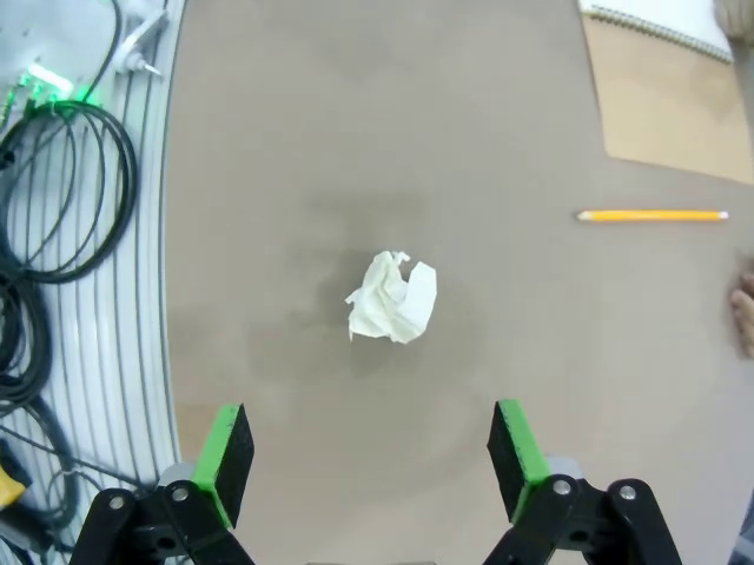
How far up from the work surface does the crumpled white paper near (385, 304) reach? about 1.7 inches
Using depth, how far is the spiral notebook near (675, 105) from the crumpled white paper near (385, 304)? about 12.7 inches
